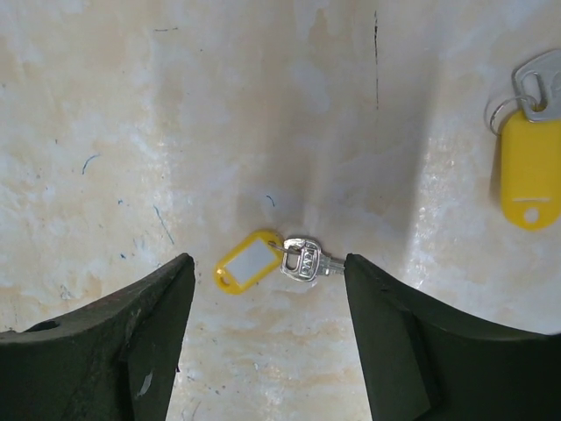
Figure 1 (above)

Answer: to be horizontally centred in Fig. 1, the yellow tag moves left.
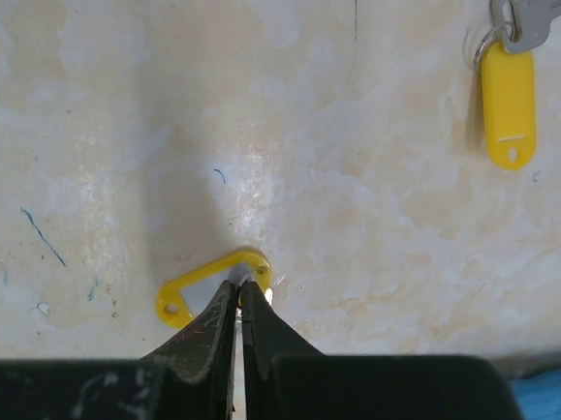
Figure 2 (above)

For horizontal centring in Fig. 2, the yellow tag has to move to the left.
